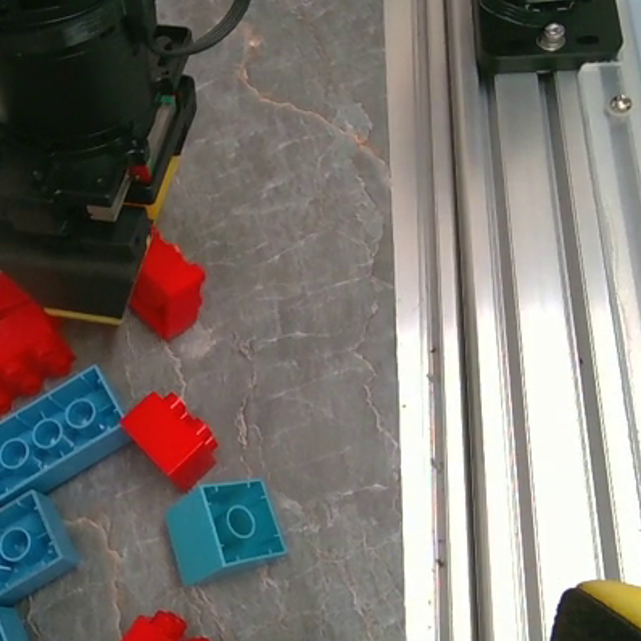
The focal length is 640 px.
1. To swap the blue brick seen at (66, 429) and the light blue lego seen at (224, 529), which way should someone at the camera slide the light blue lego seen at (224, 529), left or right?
left
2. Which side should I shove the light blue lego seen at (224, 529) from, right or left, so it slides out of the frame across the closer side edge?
right
